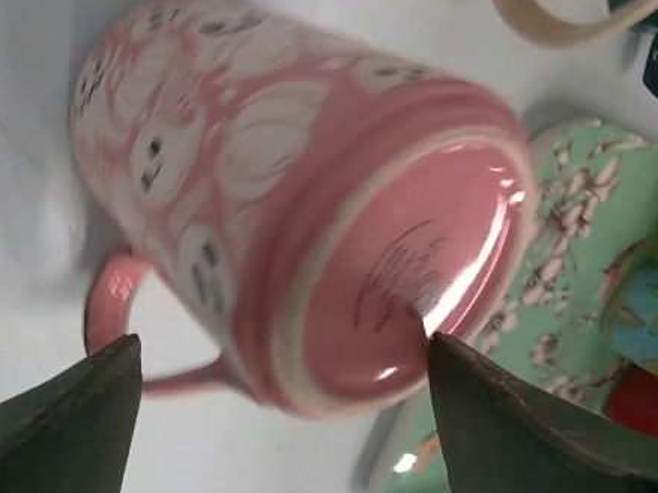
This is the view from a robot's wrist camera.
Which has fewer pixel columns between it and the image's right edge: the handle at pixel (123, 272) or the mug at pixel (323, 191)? the mug
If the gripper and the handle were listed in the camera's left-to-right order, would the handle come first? yes
